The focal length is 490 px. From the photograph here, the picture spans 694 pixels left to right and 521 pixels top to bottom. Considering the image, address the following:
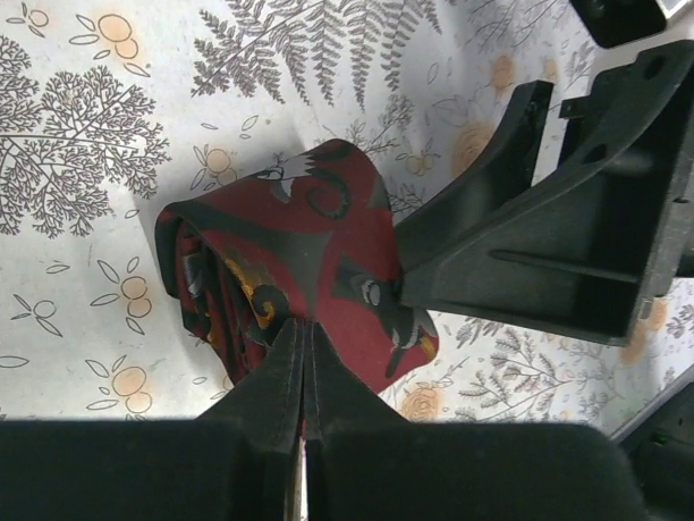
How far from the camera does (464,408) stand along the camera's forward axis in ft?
0.96

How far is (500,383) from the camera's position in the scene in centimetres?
30.9

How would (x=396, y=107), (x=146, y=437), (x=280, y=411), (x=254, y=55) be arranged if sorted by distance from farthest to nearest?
(x=396, y=107), (x=254, y=55), (x=280, y=411), (x=146, y=437)

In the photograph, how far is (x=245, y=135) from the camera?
0.20 metres

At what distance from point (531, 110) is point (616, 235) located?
86 millimetres

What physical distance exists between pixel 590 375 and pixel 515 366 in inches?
3.45

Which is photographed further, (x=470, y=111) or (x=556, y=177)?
(x=470, y=111)

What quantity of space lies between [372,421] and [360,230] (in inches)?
3.84

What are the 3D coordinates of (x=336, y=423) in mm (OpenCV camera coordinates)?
(-2, 25, 75)

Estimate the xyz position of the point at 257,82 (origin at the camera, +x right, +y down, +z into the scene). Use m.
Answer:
(-0.038, -0.076, 0.206)

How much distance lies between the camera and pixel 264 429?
0.07 meters

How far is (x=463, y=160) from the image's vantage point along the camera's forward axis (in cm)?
27.7

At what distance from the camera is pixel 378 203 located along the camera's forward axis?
179mm

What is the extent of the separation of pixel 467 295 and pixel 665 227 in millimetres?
66

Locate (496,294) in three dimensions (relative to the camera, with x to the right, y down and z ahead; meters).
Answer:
(0.053, 0.012, 0.178)

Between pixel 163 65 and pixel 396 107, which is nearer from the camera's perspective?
pixel 163 65

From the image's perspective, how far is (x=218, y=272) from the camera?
0.557 ft

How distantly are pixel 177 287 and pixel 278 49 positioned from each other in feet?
0.36

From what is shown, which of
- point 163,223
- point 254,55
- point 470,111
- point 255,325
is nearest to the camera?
point 255,325

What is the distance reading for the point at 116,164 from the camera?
6.93 inches

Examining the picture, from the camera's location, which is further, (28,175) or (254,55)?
(254,55)

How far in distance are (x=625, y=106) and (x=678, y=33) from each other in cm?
6.5

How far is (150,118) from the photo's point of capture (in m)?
0.18
